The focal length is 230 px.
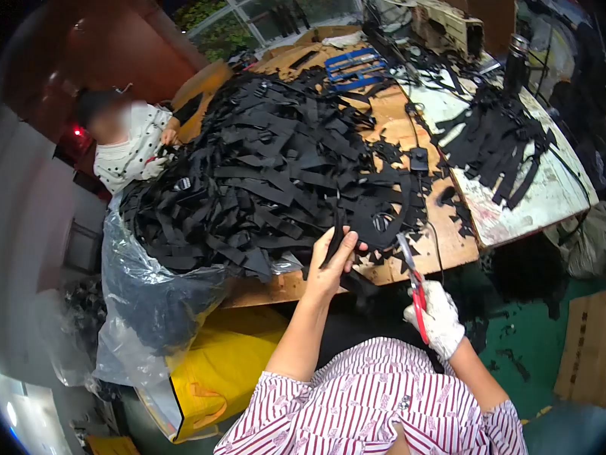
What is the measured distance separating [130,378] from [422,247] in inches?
43.04

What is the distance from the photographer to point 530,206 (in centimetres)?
35.1

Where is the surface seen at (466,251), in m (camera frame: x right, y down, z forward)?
(0.352, 0.050, 0.411)

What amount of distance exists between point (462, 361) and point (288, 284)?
0.426 meters

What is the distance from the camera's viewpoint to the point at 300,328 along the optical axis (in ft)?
1.174

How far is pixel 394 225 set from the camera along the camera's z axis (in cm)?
47.0

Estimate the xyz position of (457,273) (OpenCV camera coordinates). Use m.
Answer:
(0.761, 0.224, 0.952)

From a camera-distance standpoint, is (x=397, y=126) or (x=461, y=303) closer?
(x=397, y=126)

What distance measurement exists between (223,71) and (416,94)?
2.005 meters

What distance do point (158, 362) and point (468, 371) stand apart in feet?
2.546

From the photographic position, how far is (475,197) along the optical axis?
0.429 m

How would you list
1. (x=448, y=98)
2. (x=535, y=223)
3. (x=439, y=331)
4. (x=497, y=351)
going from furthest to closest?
1. (x=497, y=351)
2. (x=448, y=98)
3. (x=535, y=223)
4. (x=439, y=331)

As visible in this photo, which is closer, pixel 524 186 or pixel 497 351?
pixel 524 186

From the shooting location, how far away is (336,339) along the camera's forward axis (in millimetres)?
486

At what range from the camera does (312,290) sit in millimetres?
354

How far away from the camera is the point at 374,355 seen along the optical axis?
1.281 ft

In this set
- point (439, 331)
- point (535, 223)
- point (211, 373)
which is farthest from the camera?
point (211, 373)

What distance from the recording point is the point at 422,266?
44.4cm

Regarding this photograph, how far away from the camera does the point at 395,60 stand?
2.273 ft

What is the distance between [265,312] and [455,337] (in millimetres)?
939

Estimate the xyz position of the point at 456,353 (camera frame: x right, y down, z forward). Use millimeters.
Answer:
(247, 203, 276)

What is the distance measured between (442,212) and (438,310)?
0.244m

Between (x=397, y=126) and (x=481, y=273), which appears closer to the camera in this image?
(x=397, y=126)
